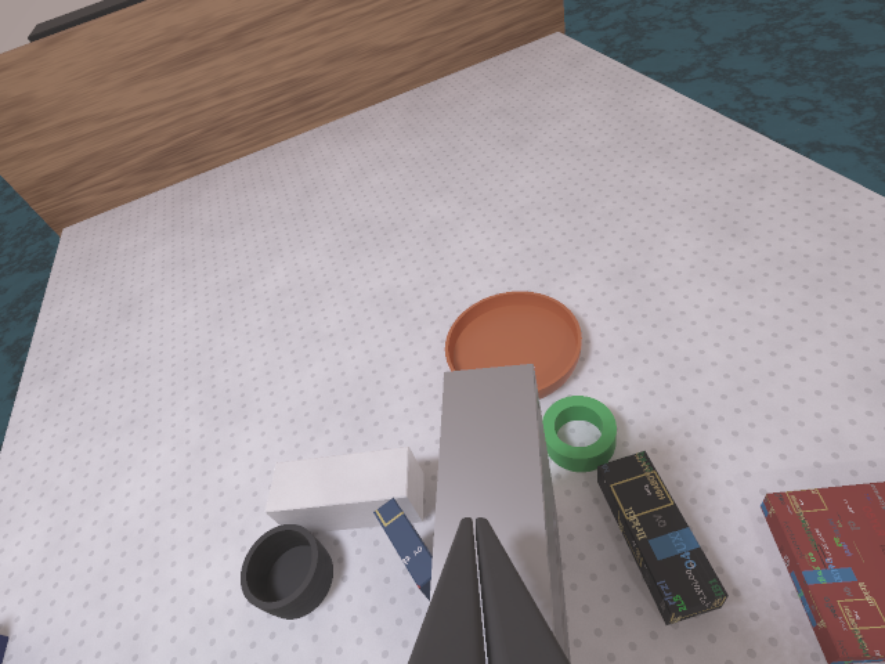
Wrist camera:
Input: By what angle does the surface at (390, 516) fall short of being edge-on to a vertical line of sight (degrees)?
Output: 90
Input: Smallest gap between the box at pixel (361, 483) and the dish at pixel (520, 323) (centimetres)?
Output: 7.0
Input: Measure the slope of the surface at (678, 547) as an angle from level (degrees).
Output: 0
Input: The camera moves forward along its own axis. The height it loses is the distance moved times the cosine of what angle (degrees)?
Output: 43
